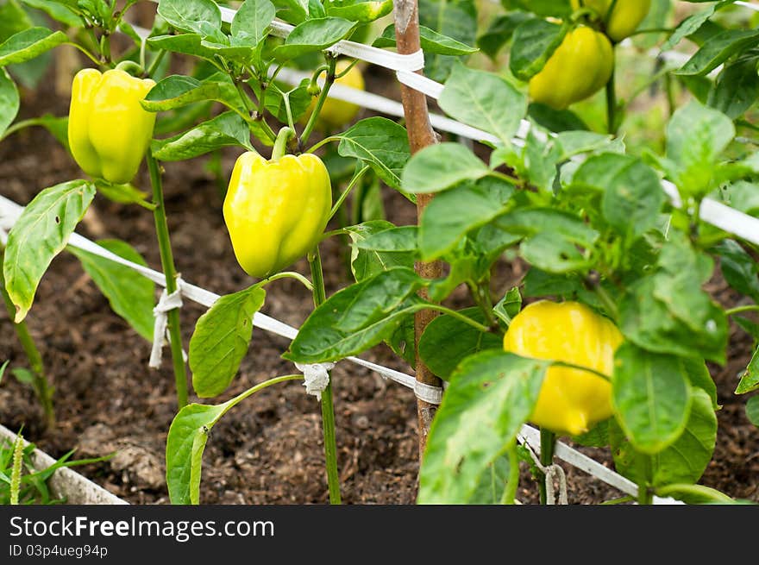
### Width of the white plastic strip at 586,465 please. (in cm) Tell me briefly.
Around 1 cm, I'd say.

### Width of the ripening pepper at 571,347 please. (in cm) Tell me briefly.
Around 8 cm, I'd say.

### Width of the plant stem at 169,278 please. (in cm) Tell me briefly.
Around 1 cm, I'd say.

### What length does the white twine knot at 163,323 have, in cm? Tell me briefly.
Roughly 8 cm at its longest.

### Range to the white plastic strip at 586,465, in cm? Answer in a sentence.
The white plastic strip at 586,465 sits about 104 cm away.

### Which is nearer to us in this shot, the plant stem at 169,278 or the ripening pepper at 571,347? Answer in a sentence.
The ripening pepper is closer.

